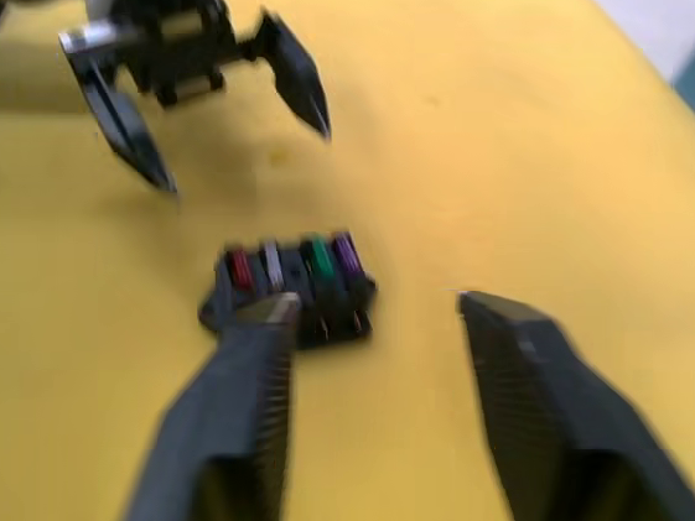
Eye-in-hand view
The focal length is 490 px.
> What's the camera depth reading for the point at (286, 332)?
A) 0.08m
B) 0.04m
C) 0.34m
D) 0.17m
A)
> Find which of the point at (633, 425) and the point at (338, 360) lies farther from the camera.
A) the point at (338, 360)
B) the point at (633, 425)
A)
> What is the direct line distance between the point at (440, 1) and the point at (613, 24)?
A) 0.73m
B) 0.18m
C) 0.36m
B)
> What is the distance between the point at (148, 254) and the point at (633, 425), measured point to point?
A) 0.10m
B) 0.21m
B)
